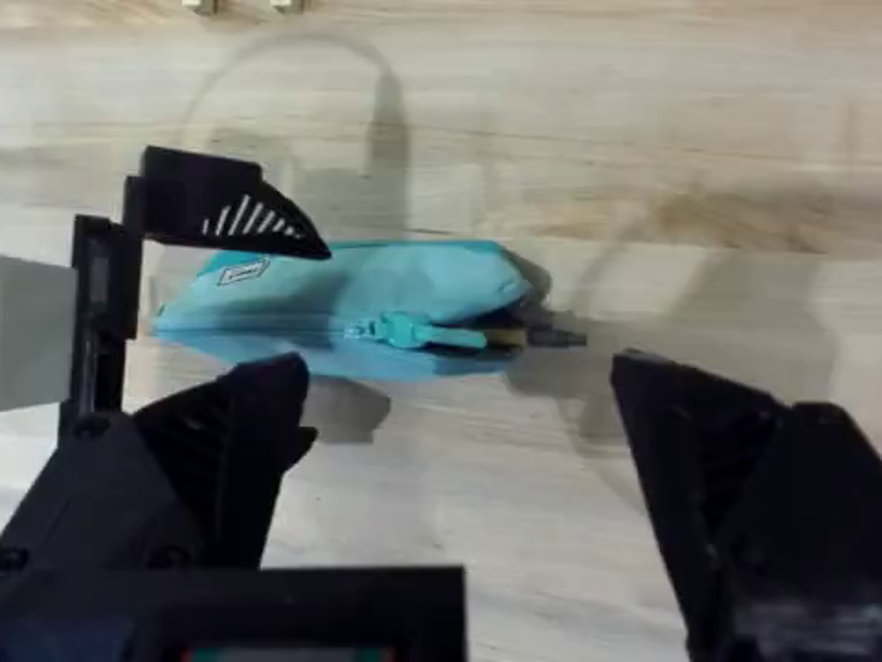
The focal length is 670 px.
Exceeds 50 millimetres in width: the pouch at x=355, y=302?
Answer:
Yes.
Distance of the pouch at x=355, y=302 from the lens?
Answer:
About 377 millimetres.
